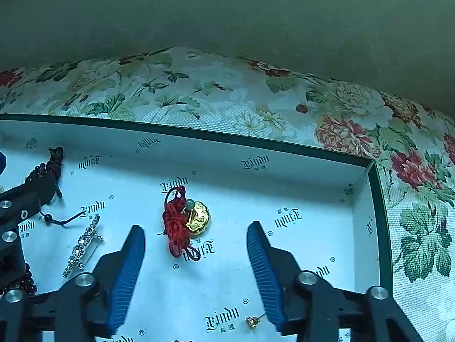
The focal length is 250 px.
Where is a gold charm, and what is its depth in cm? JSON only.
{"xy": [198, 212], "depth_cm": 15.2}
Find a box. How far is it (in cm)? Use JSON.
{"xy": [317, 201], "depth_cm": 15.7}
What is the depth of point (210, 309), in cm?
12.3
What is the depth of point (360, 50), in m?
0.29
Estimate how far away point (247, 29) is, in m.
0.32
